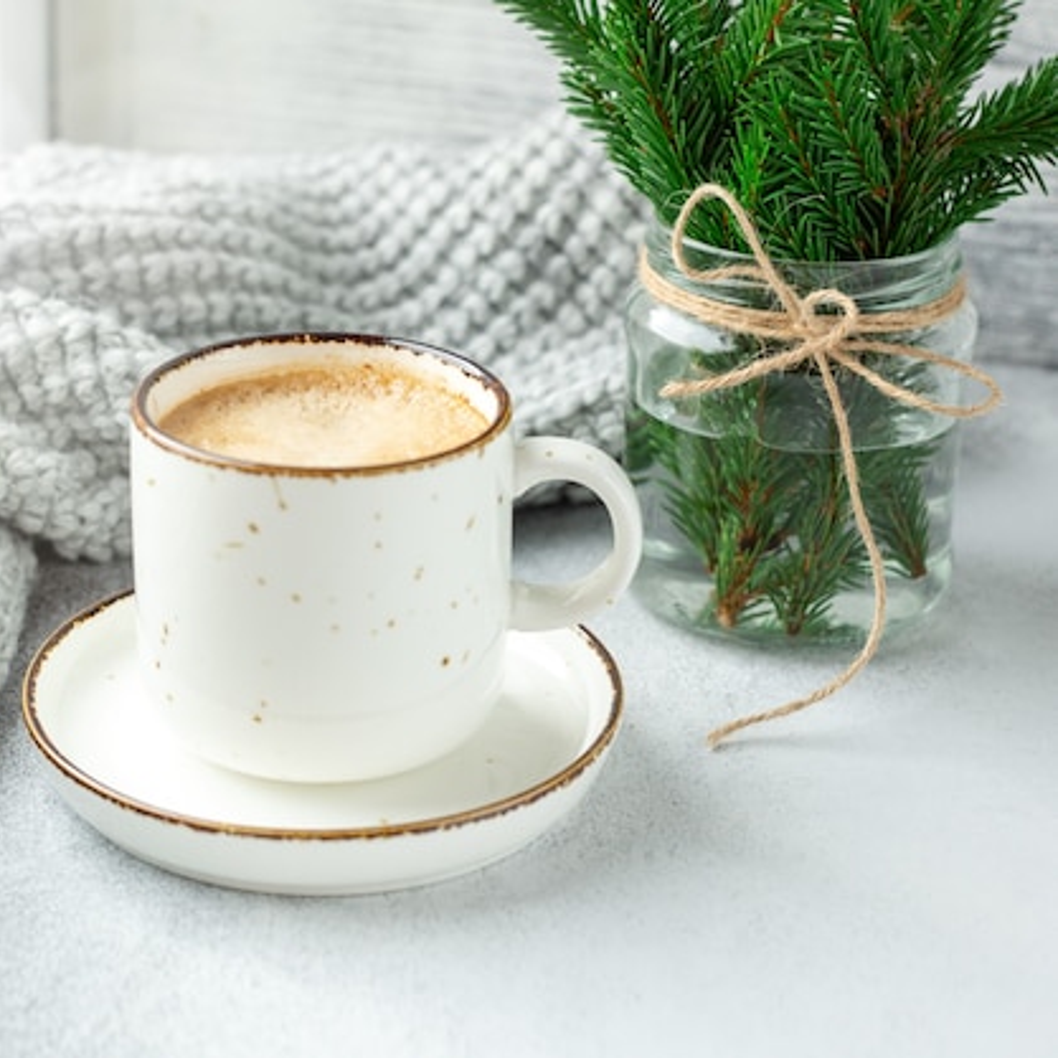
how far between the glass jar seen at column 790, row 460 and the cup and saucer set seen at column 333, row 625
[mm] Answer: 167mm
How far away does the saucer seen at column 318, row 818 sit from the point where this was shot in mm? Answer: 690mm
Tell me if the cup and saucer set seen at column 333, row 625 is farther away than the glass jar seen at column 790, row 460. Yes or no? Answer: No
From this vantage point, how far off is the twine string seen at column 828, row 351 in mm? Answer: 745mm
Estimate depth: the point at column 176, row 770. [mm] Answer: 711mm
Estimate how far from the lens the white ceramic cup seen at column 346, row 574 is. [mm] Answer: 665mm
